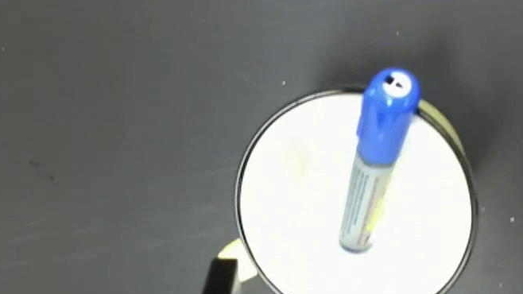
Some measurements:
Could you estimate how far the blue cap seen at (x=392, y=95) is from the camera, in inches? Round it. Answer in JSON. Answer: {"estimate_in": 7}
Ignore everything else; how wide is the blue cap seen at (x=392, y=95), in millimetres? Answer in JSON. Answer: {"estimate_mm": 17}
